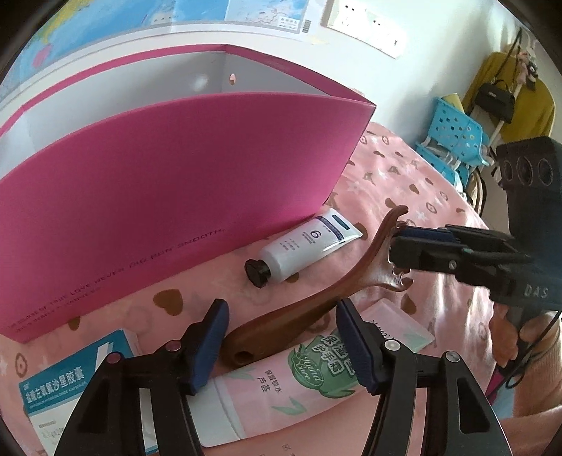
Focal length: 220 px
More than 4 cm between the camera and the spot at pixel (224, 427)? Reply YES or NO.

YES

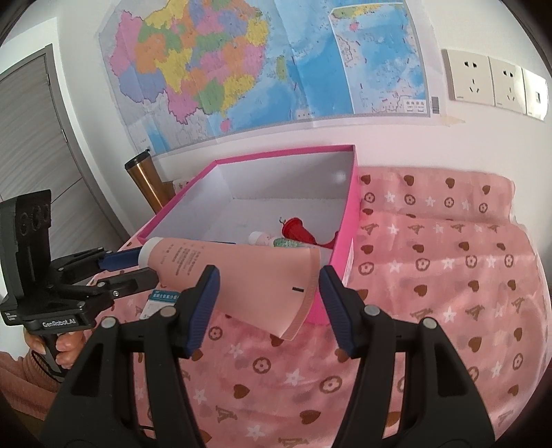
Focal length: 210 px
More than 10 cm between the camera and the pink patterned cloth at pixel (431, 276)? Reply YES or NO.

YES

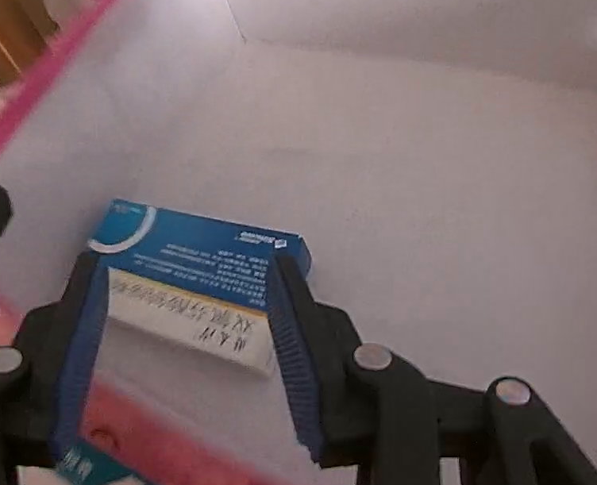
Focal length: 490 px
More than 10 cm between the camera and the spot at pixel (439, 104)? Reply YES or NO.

YES

